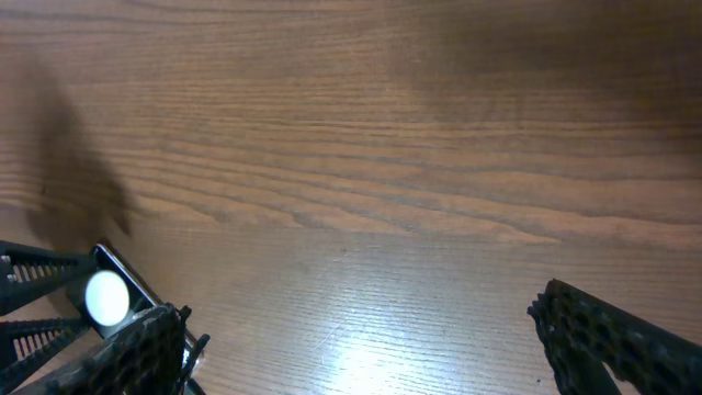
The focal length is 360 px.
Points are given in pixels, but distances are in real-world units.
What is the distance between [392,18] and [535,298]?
0.815 ft

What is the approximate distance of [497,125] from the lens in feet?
0.889

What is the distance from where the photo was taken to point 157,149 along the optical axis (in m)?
0.355

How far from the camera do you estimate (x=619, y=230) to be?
247 mm

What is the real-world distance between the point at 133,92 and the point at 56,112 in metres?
0.109

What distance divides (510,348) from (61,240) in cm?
45.5

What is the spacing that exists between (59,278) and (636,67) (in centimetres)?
47.5

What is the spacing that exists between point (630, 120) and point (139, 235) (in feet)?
1.420

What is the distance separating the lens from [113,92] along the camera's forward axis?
373 millimetres

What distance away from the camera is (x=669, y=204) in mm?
239

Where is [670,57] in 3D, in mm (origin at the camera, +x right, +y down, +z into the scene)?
(222, -95, 243)

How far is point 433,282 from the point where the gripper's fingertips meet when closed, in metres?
0.199

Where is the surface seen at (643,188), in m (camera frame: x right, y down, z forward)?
(0.205, -0.005, 0.244)

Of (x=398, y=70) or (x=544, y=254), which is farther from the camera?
(x=398, y=70)

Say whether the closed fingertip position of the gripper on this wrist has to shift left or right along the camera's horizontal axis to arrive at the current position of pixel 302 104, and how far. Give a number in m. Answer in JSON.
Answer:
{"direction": "left", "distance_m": 0.040}

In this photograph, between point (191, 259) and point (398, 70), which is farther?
point (191, 259)

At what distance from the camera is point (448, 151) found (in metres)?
0.280

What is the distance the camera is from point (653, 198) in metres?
0.242

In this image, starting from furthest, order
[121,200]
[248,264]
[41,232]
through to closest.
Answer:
1. [41,232]
2. [121,200]
3. [248,264]

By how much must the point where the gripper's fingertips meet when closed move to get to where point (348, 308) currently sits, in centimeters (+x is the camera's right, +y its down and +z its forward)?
(0.1, 5.9, 20.2)

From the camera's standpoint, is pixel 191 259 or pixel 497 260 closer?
pixel 497 260

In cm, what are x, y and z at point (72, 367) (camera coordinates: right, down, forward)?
(-5.1, 3.2, 6.5)

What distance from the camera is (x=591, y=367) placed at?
6.8 cm

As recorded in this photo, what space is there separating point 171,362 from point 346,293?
21.5 cm

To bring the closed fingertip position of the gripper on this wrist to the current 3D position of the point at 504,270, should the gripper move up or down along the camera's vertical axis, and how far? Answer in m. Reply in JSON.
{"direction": "down", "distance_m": 0.021}

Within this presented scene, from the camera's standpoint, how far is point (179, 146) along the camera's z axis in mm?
348

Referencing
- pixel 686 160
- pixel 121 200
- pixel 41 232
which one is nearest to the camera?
pixel 686 160
